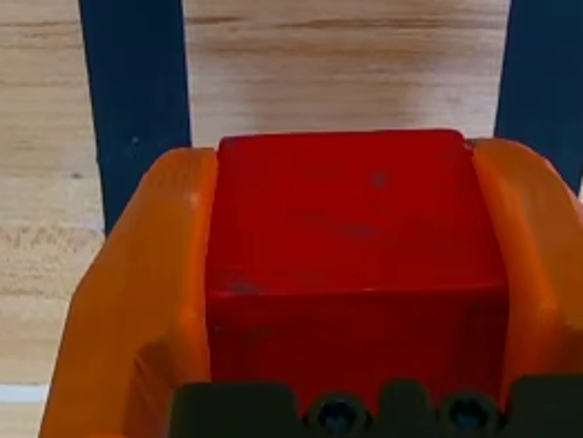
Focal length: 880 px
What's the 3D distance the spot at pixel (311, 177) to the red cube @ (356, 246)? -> About 1.6 centimeters
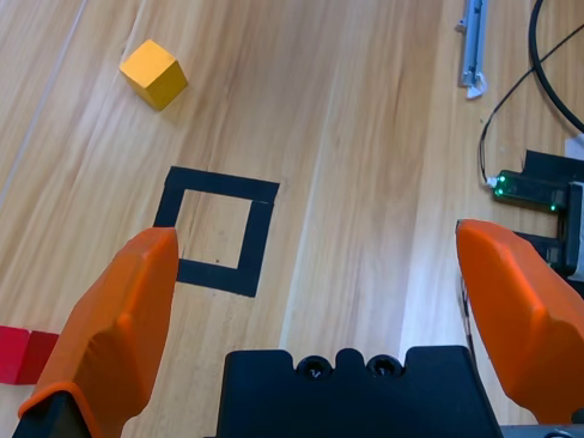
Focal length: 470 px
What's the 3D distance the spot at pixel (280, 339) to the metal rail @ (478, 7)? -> About 35.5 centimeters
